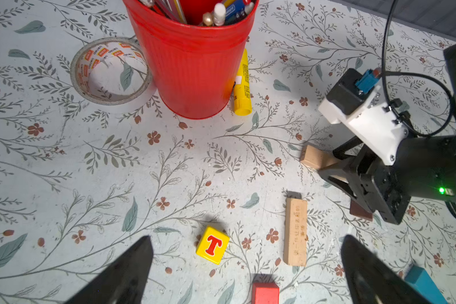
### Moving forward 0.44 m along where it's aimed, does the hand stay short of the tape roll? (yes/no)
no

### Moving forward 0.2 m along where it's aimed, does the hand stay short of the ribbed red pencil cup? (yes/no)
no

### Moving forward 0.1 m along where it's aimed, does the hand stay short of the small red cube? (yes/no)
no

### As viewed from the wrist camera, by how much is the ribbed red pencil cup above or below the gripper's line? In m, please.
Looks like 0.074 m up.

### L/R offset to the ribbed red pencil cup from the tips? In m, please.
Should be 0.041 m to the left.

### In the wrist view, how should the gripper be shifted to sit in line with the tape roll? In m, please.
Move 0.181 m to the left and 0.042 m up.

